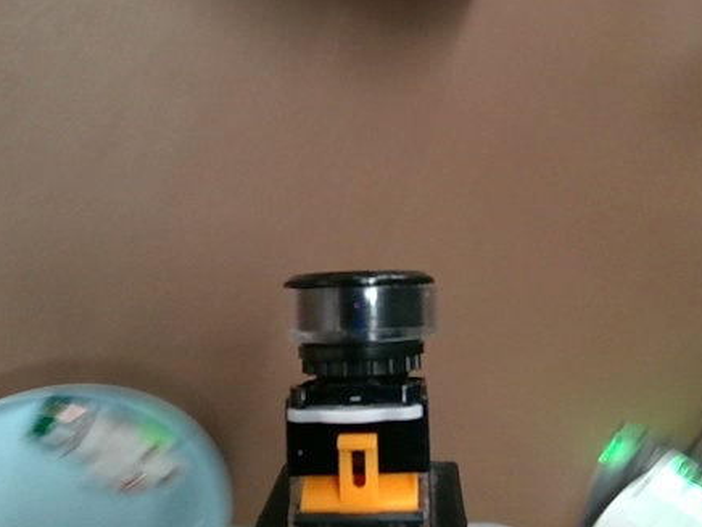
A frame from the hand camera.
Of the spot at (406, 450) and the spot at (569, 252), the one with the larger depth is the spot at (569, 252).
Between the spot at (406, 450) and the spot at (369, 257), the distance is 30.2 cm.
Between the spot at (292, 297) and the spot at (379, 18), the distance is 30.7 cm.
